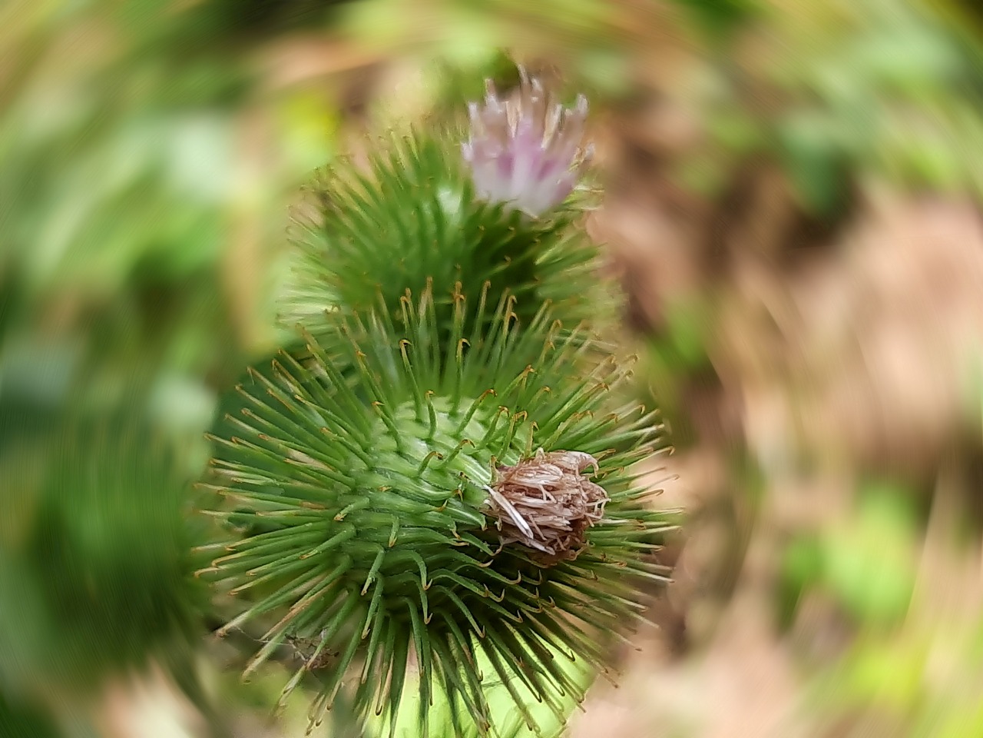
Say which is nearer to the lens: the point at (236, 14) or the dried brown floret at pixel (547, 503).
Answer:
the dried brown floret at pixel (547, 503)
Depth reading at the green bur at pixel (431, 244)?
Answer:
104 mm
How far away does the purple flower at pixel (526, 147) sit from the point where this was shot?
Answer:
104 mm
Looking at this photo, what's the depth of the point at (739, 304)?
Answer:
148 mm
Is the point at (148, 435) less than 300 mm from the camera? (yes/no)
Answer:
yes
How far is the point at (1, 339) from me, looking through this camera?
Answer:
117 mm
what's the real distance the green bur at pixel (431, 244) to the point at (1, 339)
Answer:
44 mm
